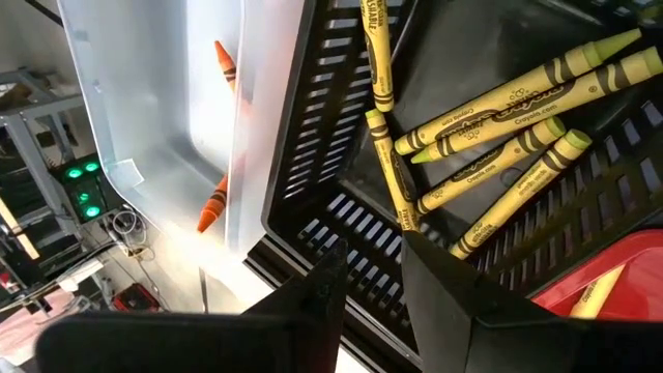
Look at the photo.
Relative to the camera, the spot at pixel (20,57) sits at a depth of 305.7 cm.
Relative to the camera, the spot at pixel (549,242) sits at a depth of 11.1 cm.
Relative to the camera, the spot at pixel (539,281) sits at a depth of 10.4 cm.
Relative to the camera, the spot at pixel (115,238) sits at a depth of 343.2 cm.
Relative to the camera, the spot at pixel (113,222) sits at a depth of 323.3 cm.
